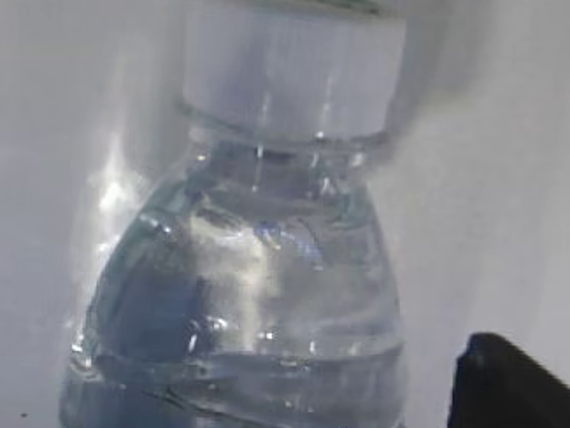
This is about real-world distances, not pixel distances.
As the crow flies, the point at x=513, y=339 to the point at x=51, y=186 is 3.9 in.
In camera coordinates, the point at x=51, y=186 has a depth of 6.5 in.
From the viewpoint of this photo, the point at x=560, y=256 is 7.0 in away.
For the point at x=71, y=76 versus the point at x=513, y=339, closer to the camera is the point at x=71, y=76.
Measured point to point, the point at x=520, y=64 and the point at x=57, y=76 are 3.4 in apart.
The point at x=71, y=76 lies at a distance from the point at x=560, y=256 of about 4.0 in.
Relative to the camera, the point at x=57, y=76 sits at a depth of 6.1 in.
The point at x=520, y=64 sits 6.4 in from the camera.
